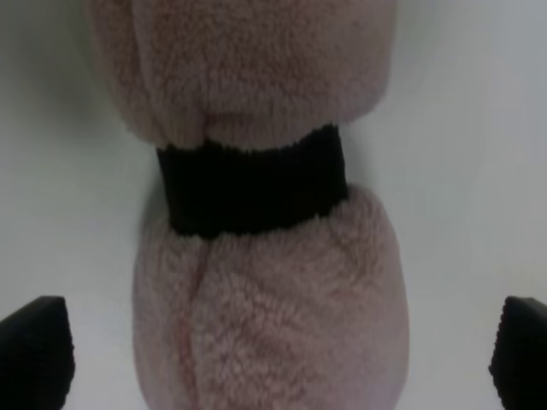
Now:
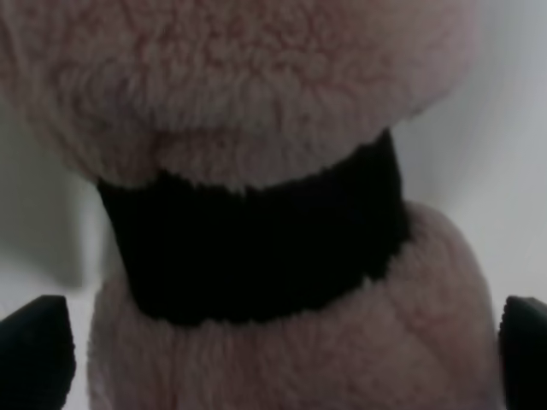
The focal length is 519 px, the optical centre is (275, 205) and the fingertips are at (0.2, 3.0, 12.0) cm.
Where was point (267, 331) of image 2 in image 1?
[257, 237]
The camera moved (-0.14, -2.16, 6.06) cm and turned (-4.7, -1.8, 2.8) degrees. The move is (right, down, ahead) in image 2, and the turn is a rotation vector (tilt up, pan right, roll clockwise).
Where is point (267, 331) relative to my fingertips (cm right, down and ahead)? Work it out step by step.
Match in image 1: (257, 237)
Lens distortion: small
Corrected for the turn = (257, 237) rotated by (4.7, 1.8, -2.8) degrees = (274, 195)
Parallax in y = 195 − 331 = -136 px
Pixels from centre = 195 − 205 = -10 px
Depth = (focal length × move down − pixels from centre × move ahead) / parallax = (519 × (-2.16) − (-10) × 6.06) / (-136) = (-1121.04 − (-60.6)) / (-136) = -1060.44 / (-136) = 7.8 cm
Right of the camera = (x − centre x) × depth / focal length = (267 − 275) × 7.8 / 519 = -0.1 cm
Down from the camera = (y − centre y) × depth / focal length = (331 − 205) × 7.8 / 519 = 1.9 cm
From the fingertips = (right, down, depth) − fingertips = (-0.1, 1.9, 7.8) − (0.2, 3.0, 12.0) = (-0.3, -1.1, -4.2) cm
Would the fingertips close on that exact spot? no
